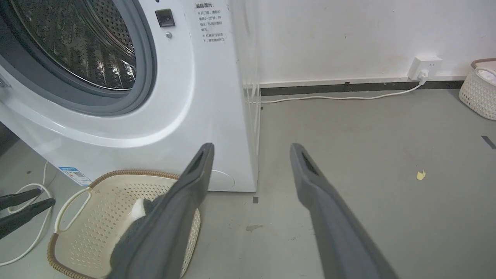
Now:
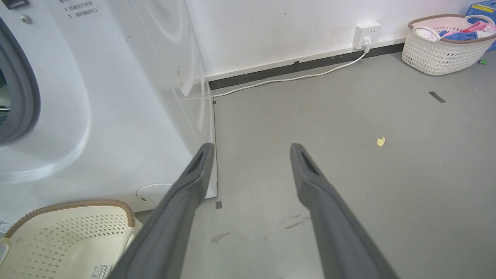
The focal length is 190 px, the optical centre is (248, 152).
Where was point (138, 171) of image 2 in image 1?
hidden
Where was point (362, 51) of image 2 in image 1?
[417, 82]
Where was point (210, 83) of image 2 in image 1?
[261, 89]
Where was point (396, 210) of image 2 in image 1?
[423, 243]
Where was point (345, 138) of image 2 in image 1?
[385, 164]
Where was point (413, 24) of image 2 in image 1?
[476, 64]
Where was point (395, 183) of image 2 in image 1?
[426, 217]
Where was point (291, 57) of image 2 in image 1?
[342, 77]
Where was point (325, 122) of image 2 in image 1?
[367, 145]
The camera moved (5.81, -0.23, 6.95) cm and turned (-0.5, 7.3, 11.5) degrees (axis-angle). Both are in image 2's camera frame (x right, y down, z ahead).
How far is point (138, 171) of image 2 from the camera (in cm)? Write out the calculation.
Match in image 1: hidden, so can't triangulate
Depth by eye ≈ 39.2 cm
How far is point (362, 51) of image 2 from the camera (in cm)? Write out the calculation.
Match in image 1: (417, 82)
Lens distortion: small
With the camera's turn undone = (417, 82) rotated by (0.5, -7.3, -11.5) degrees = (363, 59)
Parallax in y = 59 - 51 = 8 px, too small to triangulate
Depth by eye ≈ 82.8 cm
